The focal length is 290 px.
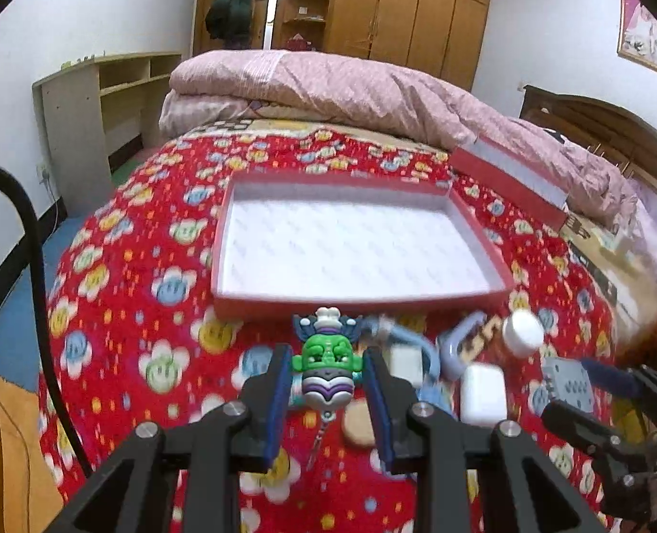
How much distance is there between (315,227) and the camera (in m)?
0.305

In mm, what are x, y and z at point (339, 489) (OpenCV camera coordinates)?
(8, 142, 147)

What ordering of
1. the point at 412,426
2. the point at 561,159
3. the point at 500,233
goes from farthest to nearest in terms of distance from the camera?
1. the point at 561,159
2. the point at 500,233
3. the point at 412,426

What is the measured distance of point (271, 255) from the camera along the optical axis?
0.873 ft

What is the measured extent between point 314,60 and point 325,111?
226mm

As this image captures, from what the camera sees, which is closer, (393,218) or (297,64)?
(393,218)

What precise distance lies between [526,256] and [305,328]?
1.150 feet

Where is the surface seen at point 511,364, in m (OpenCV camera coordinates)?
(0.166, 0.086, 0.217)

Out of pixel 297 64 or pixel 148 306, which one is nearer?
pixel 148 306

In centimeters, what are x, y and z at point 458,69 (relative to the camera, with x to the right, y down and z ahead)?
(136.7, -209.3, 235.6)

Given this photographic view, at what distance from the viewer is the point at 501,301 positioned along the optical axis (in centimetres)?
25.9

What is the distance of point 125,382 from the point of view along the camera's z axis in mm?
161

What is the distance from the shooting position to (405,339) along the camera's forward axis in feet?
0.694

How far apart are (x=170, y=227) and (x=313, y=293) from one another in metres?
0.167

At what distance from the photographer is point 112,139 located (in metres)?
1.345

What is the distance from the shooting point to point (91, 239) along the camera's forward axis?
251 mm

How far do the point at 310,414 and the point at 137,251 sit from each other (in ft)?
0.711

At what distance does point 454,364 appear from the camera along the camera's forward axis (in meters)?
0.204

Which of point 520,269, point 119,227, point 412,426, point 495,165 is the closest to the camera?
point 412,426

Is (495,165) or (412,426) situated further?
(495,165)

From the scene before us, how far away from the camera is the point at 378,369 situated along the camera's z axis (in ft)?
0.316

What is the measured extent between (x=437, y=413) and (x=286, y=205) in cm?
28.8

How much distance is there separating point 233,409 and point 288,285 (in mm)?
177
